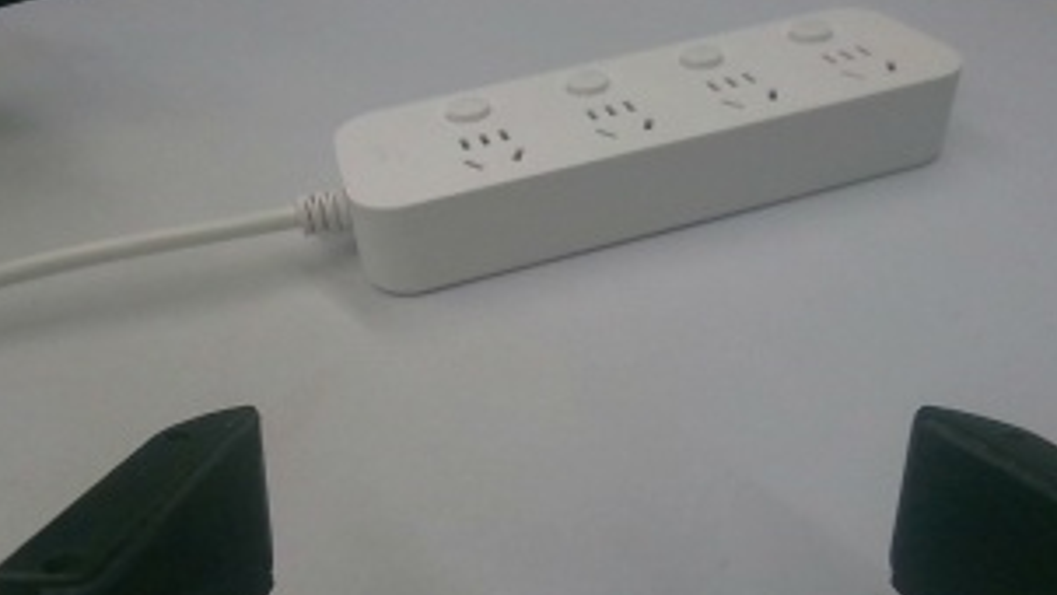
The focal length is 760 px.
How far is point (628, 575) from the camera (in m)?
0.161
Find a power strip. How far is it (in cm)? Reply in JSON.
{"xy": [509, 176], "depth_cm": 21.9}
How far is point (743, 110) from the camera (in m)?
0.234
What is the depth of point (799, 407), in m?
0.190
